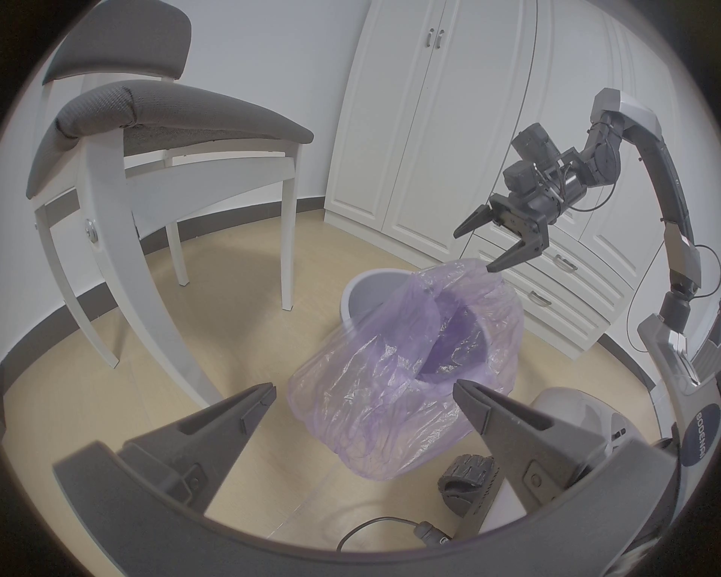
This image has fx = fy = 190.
1. What's the spatial distance between the spot at (498, 176) and the spot at (305, 242) (inches)? Digits only.
33.7
2. Say how far the spot at (440, 144) is from the spot at (470, 392). Measure in inches. Digits only.
34.8
3. Does the spot at (270, 251) appear closer to the camera than the spot at (294, 193) in this picture?
No.
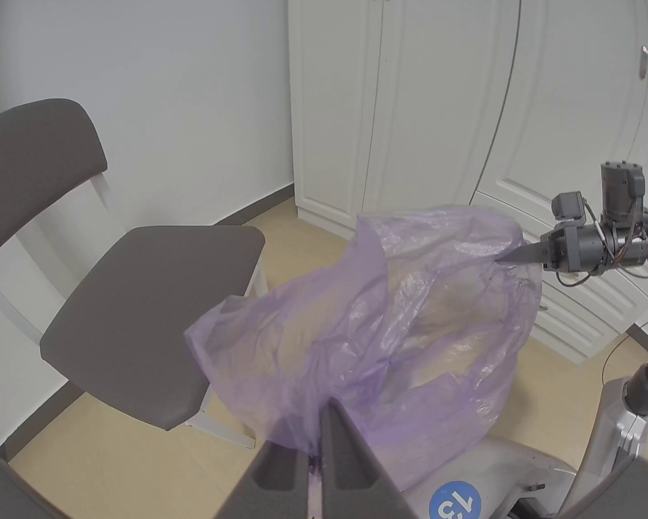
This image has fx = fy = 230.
4. What's the spatial distance between the spot at (302, 199) and the spot at (241, 149) (inches)? Digits only.
15.5
5. Say how far the spot at (381, 156) is from the spot at (151, 241). Measure in inches. Digits only.
30.9
6. Does the spot at (241, 149) appear closer to the camera than the spot at (214, 463) in this picture?
No.
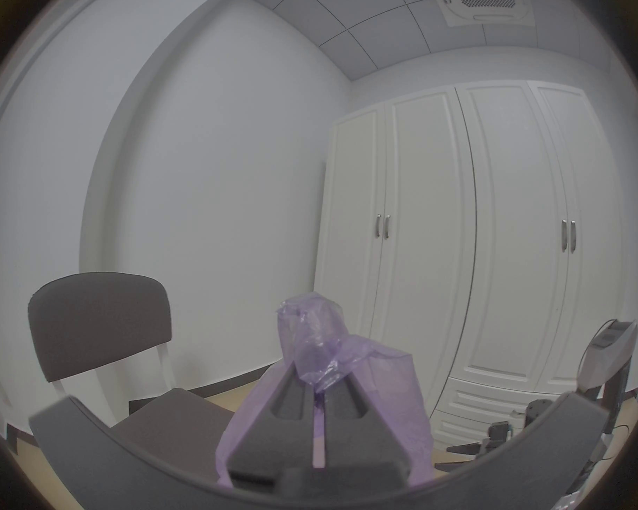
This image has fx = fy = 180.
7. What's the spatial distance between the spot at (187, 295) and the spot at (228, 188) (inches)? Digits only.
22.4
8. Say how far the spot at (294, 228) is from the spot at (280, 180). Measure in inches. Digits only.
13.0
9. Does the spot at (187, 295) appear closer to the camera than the spot at (228, 188) in this picture?
Yes.
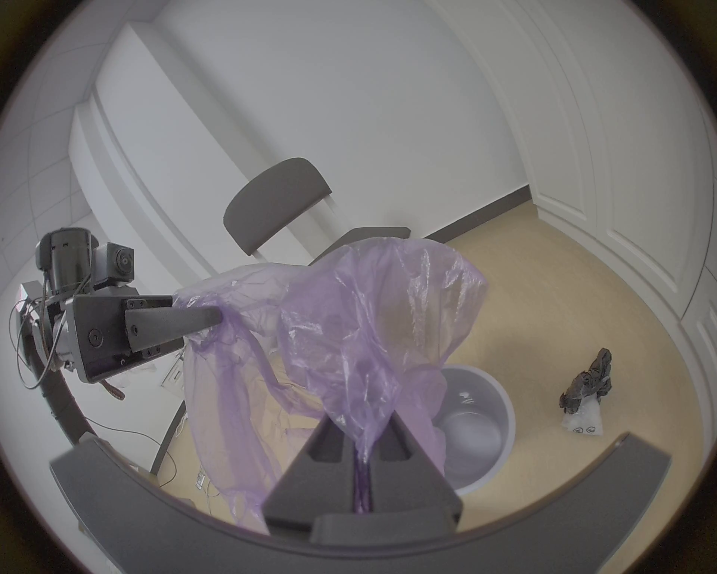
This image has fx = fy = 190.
10. What's the spatial distance between the spot at (485, 181) and the spot at (478, 154) (inches)? Digits only.
5.9
11. Say how far the spot at (520, 343) is from the spot at (456, 408). Measure in inches. Digits only.
10.5
12. Does the spot at (478, 154) appear closer to the camera than the spot at (456, 408) in this picture?
No.
